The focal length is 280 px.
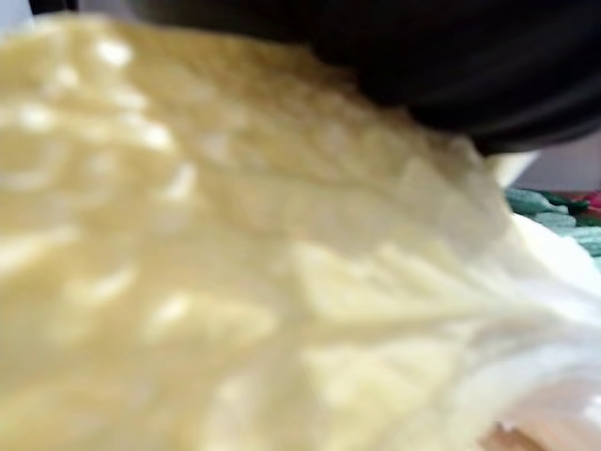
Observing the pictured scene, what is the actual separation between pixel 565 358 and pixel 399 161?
9.4 cm

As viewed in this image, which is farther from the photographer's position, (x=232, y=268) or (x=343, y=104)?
(x=343, y=104)

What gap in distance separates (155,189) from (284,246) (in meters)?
0.044

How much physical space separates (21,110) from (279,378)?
0.367 ft

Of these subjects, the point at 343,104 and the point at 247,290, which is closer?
the point at 247,290

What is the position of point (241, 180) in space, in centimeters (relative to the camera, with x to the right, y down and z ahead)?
(-2.2, -1.7, 9.5)

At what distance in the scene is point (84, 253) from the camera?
0.084 m

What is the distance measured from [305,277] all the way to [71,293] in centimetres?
7.3

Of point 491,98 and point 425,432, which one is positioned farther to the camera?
point 491,98

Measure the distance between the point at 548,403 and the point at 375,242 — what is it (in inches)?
3.16

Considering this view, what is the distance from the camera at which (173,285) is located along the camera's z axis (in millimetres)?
86

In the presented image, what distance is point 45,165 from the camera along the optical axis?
0.083 m

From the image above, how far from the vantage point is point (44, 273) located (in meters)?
0.078

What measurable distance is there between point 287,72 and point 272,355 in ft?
0.348

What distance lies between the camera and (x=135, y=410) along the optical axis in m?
0.086

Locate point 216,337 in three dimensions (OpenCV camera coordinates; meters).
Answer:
(-0.027, 0.031, 0.083)

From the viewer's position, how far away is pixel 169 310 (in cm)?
8.9

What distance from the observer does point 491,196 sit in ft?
0.405

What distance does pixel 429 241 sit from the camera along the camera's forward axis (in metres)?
0.102

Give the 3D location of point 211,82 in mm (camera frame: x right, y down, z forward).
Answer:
(-37, -57, 108)

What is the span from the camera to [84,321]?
0.089 m
